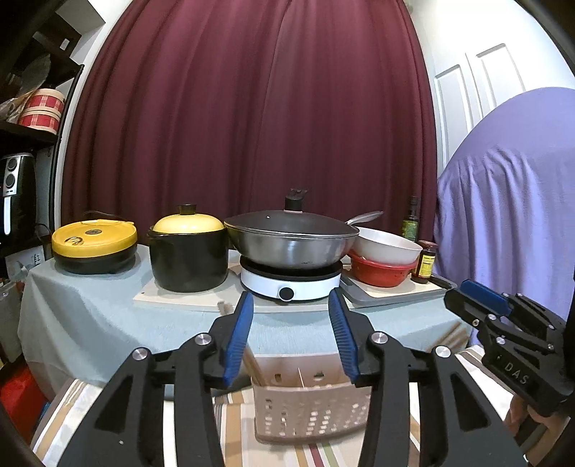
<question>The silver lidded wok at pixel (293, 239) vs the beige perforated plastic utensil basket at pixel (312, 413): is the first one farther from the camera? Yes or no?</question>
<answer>Yes</answer>
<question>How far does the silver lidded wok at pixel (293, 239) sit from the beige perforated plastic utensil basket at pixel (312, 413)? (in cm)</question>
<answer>29.1</answer>
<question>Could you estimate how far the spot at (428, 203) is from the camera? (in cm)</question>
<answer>78.4</answer>
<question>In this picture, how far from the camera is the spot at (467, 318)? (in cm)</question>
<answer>11.6</answer>
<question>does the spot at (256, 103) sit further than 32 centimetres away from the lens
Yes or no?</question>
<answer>Yes</answer>
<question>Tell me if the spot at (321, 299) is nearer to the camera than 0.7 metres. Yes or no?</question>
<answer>Yes</answer>
